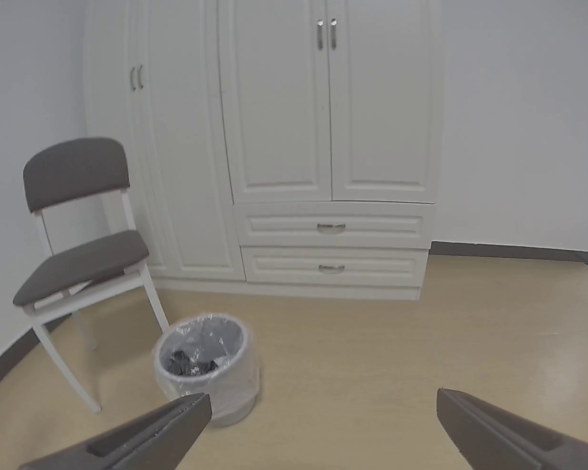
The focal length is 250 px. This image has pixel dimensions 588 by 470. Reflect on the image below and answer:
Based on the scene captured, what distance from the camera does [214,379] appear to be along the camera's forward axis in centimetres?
43.8

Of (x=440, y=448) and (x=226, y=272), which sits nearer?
(x=440, y=448)

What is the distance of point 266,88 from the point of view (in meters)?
0.84

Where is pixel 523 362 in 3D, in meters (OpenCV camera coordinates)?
(0.797, 0.419, 0.559)

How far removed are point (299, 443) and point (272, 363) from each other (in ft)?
0.97

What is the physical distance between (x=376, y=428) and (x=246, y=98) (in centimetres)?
113.2

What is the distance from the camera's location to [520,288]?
975 mm

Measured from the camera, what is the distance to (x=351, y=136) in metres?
0.84

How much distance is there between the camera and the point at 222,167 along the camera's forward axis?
3.201 feet

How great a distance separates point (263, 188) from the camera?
0.97 metres

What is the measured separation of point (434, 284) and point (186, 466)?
125.9 centimetres

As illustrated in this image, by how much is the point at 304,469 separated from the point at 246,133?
1061mm

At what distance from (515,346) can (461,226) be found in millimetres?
869

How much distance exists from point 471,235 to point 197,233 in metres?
1.58

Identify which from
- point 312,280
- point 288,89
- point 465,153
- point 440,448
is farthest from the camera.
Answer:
point 465,153

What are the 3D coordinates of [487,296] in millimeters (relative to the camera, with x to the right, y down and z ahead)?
(943, 273, 955)

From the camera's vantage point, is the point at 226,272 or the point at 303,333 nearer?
the point at 303,333

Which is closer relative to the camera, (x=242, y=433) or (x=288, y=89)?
(x=242, y=433)

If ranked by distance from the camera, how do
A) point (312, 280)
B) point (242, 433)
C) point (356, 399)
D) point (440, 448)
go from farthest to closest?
1. point (312, 280)
2. point (356, 399)
3. point (242, 433)
4. point (440, 448)

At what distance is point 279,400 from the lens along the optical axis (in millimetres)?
604

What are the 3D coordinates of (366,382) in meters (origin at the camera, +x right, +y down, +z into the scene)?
(0.212, 0.438, 0.629)

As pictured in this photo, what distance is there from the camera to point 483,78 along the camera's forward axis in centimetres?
103.3

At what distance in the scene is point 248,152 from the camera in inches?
36.85
